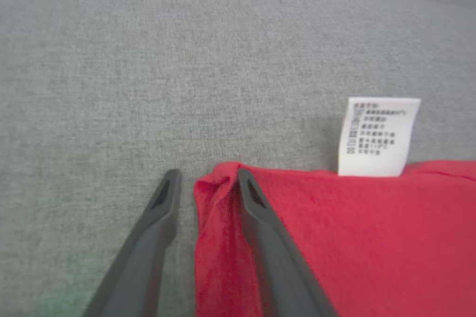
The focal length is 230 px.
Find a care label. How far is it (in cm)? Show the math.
Position in the image: (380, 117)
Endpoints: (378, 176), (380, 97)
Size in pixels = sqrt((380 - 378)^2 + (176 - 97)^2) = 79 px
True size ≈ 3.5 cm
Depth = focal length * true size / size in pixels = 230 * 3.5 / 79 = 10.2 cm
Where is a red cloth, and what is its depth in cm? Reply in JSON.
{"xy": [403, 238], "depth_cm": 9.6}
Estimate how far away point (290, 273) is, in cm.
6.1
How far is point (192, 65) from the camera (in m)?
0.11
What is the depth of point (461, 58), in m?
0.13
